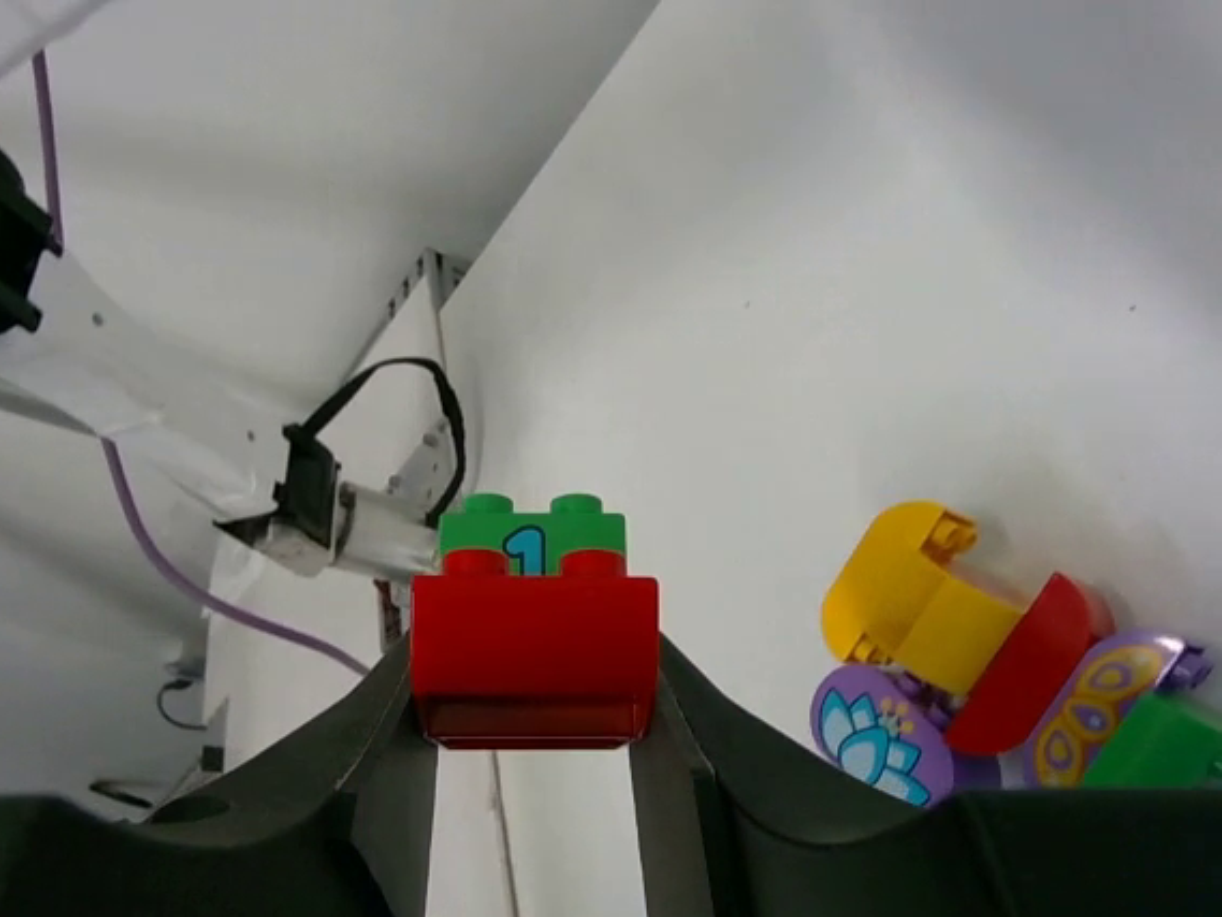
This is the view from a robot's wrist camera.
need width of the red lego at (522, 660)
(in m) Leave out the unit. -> 0.032
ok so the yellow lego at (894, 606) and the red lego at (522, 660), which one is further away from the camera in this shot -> yellow lego
